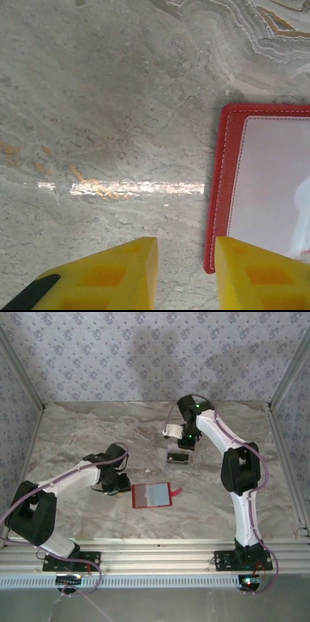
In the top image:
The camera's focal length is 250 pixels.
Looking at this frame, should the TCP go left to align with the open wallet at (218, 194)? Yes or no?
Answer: no
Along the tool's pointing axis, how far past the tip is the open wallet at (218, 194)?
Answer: 52 mm
